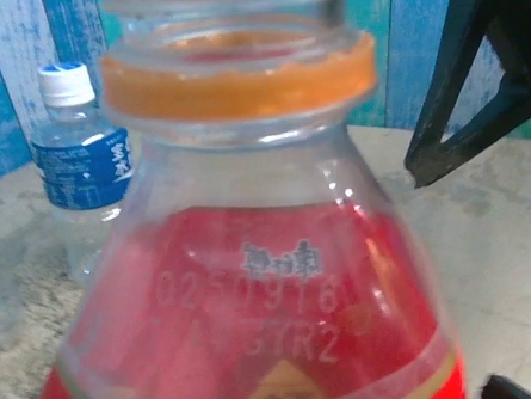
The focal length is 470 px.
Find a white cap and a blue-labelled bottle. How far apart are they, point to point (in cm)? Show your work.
White cap: at (66, 80), depth ≈ 28.8 cm
Blue-labelled bottle: at (81, 154), depth ≈ 29.9 cm
Difference in the image plane ≈ 4.4 cm
Depth difference = 29.9 − 28.8 = 1.1 cm
Straight-line distance = √(difference in the image plane² + depth difference²) = √(4.4² + 1.1²) = 4.5 cm
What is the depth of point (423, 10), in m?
0.609
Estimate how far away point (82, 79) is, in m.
0.296
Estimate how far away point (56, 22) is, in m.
0.622
